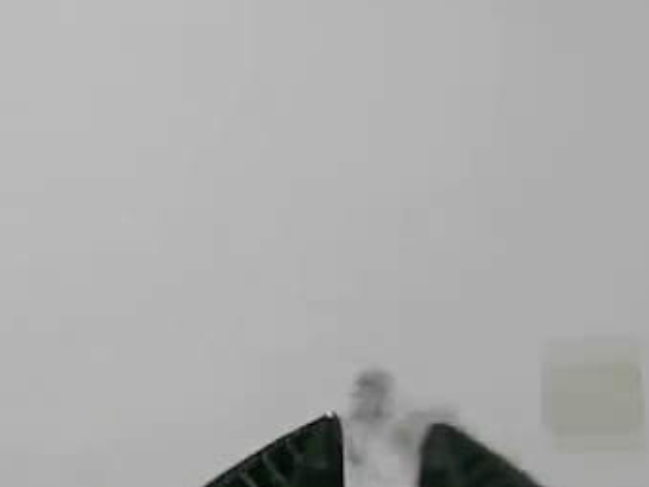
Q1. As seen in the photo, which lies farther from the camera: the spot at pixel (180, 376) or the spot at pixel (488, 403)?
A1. spot at pixel (180, 376)

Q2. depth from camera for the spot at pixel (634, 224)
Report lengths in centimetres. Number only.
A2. 51.2

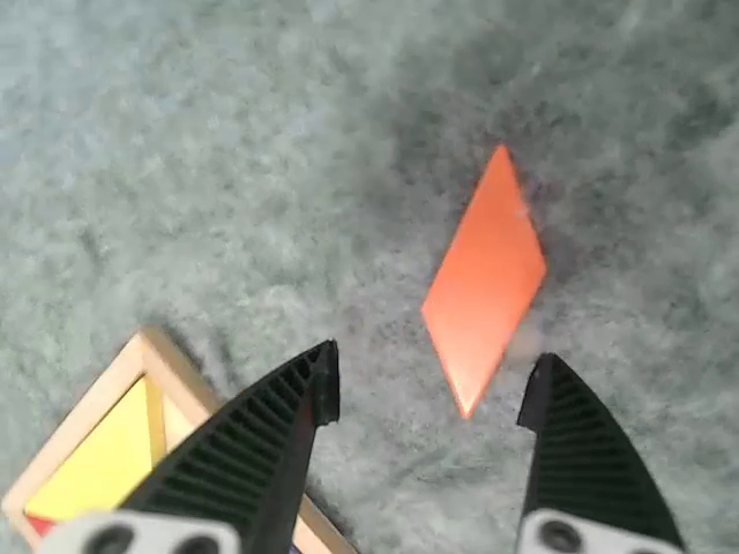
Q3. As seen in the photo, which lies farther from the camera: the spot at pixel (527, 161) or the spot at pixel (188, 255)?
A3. spot at pixel (188, 255)

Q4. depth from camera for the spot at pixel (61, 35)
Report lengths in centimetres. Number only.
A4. 18.1

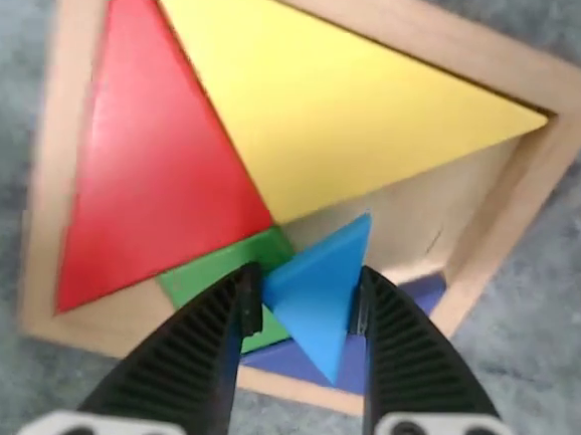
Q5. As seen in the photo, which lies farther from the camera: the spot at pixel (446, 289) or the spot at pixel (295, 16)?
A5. spot at pixel (446, 289)

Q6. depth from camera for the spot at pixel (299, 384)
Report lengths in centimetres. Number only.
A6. 14.8

